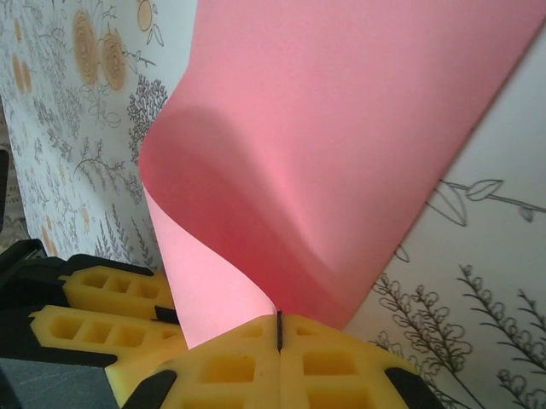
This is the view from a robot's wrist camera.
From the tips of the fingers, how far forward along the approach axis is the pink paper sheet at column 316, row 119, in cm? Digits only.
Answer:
1.4
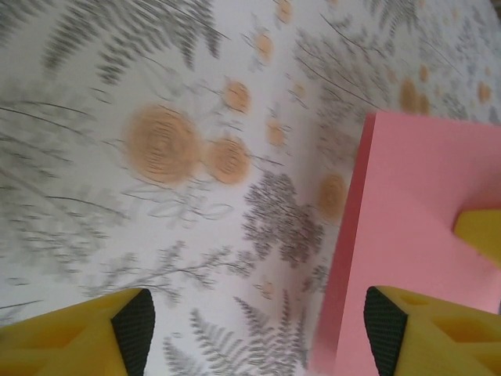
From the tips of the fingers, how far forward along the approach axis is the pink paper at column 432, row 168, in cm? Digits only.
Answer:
8.6
